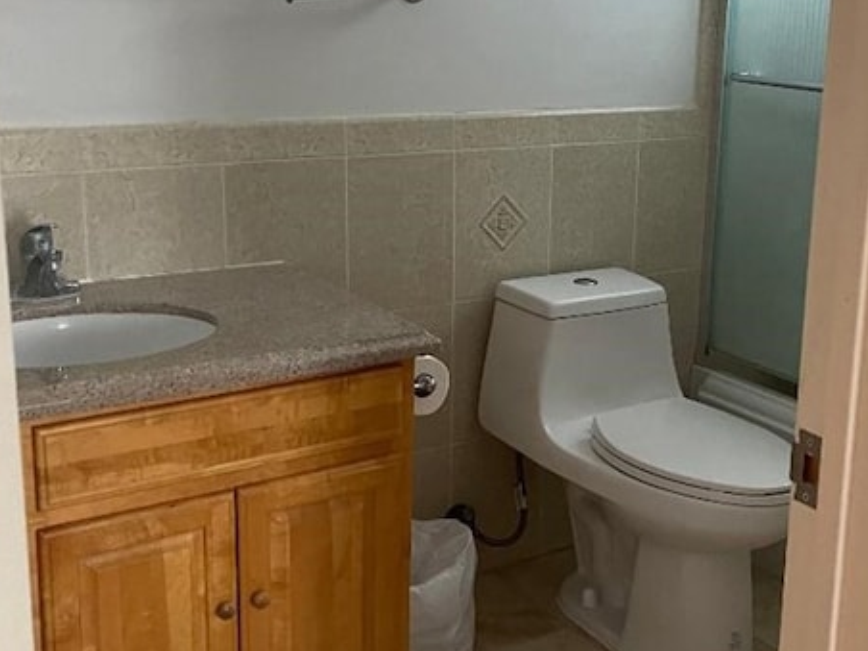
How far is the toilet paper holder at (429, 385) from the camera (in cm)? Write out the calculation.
Edge pixels: (428, 353), (428, 417)
Physical span ≈ 11.5 cm
Span in pixels = 417 - 353 = 64 px
Focal length ≈ 1260 px
Depth = focal length · physical span / span in pixels = 1260 · 11.5 / 64 = 226.4 cm
